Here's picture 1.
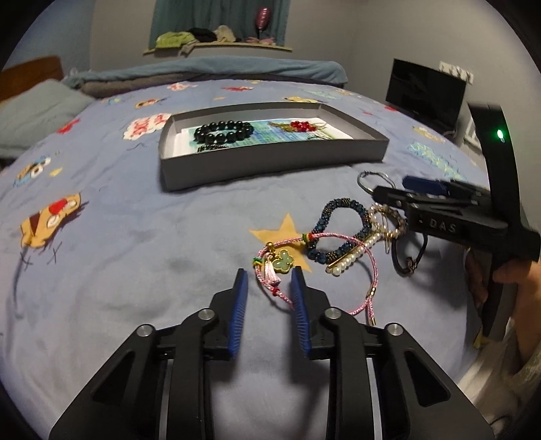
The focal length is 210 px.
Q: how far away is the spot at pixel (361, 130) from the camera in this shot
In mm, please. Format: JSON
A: {"value_mm": 298}
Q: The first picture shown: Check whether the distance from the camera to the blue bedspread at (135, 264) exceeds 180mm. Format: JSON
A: {"value": false}
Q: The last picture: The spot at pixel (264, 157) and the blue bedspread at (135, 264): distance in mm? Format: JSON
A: {"value_mm": 151}
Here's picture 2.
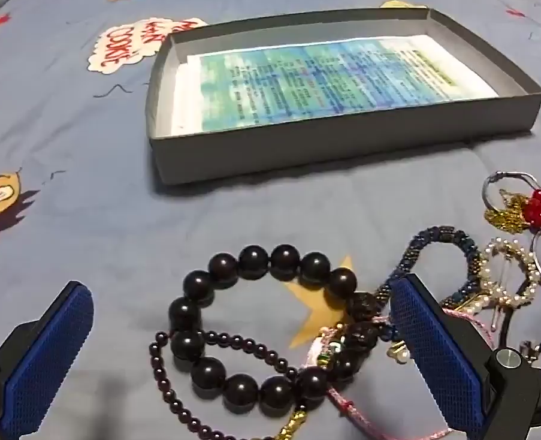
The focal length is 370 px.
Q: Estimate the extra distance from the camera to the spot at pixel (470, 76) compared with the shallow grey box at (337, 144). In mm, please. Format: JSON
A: {"value_mm": 79}
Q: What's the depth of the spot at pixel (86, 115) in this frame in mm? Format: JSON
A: {"value_mm": 284}
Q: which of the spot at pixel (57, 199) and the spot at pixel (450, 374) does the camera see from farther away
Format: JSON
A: {"value": "spot at pixel (57, 199)"}
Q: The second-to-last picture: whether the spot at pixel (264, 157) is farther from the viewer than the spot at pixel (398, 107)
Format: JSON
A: {"value": false}
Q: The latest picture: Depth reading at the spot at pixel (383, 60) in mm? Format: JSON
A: {"value_mm": 322}
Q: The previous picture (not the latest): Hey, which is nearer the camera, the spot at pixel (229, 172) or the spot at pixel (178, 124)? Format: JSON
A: {"value": "spot at pixel (229, 172)"}
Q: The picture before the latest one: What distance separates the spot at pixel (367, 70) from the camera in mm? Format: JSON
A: {"value_mm": 1570}
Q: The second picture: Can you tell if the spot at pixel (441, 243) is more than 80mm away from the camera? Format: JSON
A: {"value": true}
